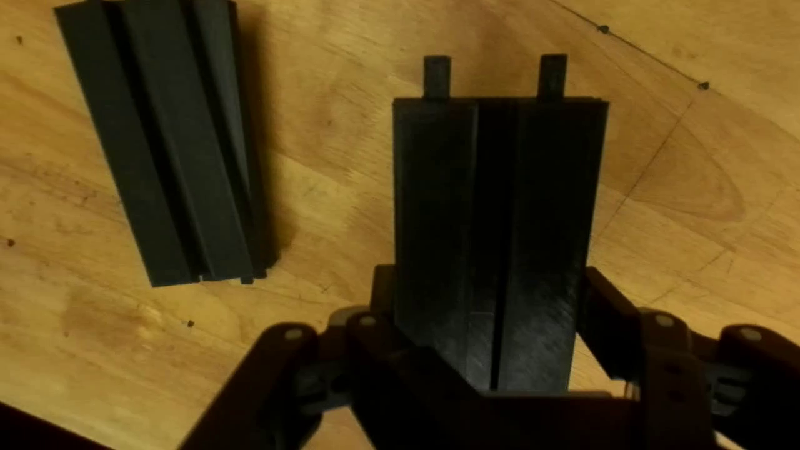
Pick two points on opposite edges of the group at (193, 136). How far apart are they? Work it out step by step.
Physical size ≈ 7.5 cm
Endpoints: (103, 151), (246, 128)
Size in pixels = √((246 - 103)² + (151 - 128)²) = 145 px
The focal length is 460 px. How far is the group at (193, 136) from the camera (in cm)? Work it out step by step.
Distance = focal length · physical size / size in pixels = 460 · 7.5 / 145 = 23.8 cm
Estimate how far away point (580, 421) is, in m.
0.088
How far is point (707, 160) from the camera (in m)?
0.282
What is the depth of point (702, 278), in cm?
30.7
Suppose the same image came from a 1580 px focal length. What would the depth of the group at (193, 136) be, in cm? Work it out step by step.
Distance = focal length · physical size / size in pixels = 1580 · 7.5 / 145 = 81.7 cm
